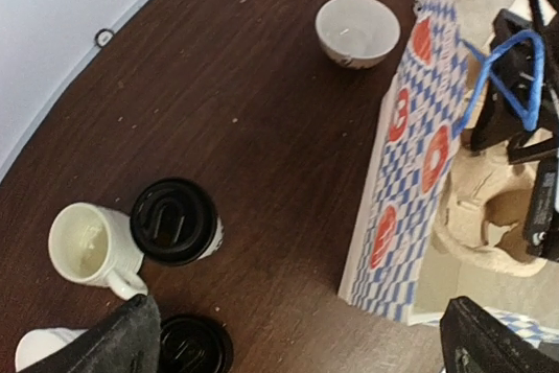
Input: A crop window starts centred on the image; to move it farther from the mug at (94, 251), should it slide left or right?
Output: Right.
Input: Looking through the wrist camera, on which side of the gripper would you not find the black lid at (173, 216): left or right?
Output: Right.
Input: Seen from the wrist camera, if the mug were carried over to a box held by the gripper, which way would the mug move, left or right?
Output: Right.
